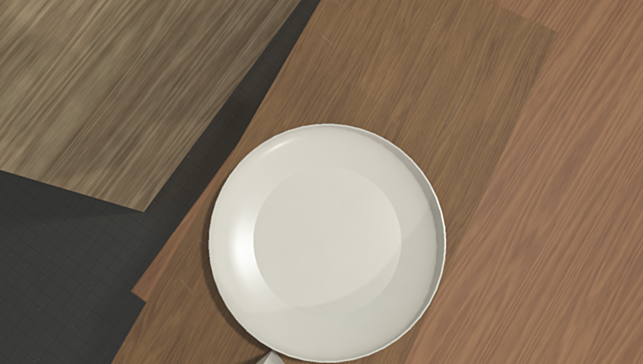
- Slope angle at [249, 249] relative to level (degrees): 17
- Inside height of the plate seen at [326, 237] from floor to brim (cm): 3.2
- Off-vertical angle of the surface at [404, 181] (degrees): 63
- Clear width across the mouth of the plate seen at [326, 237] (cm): 26.9
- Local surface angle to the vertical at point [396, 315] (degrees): 62
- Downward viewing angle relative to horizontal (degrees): 79
